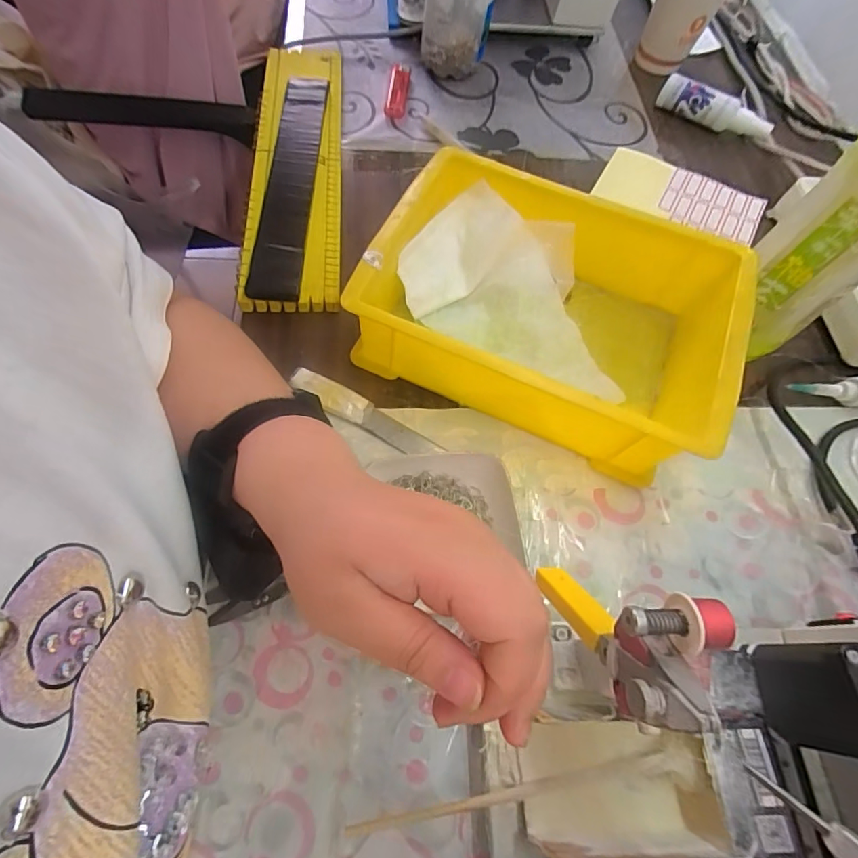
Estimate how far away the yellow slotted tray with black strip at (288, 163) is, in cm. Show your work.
Edge pixels: (290, 49), (288, 312)
True size: about 24.7 cm
Size in pixels = sqrt((290 - 288)^2 + (312 - 49)^2) = 263 px
Focal length: about 480 px
Distance = focal length * true size / size in pixels = 480 * 24.7 / 263 = 45.1 cm
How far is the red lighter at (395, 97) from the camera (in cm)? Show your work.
Edge pixels: (402, 65), (393, 122)
True size: about 6.2 cm
Size in pixels = sqrt((402 - 393)^2 + (122 - 65)^2) = 58 px
Distance = focal length * true size / size in pixels = 480 * 6.2 / 58 = 51.3 cm
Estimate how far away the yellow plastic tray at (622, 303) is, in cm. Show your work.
Edge pixels: (359, 260), (741, 392)
True size: about 29.4 cm
Size in pixels = sqrt((741 - 359)^2 + (392 - 260)^2) = 404 px
Distance = focal length * true size / size in pixels = 480 * 29.4 / 404 = 34.9 cm
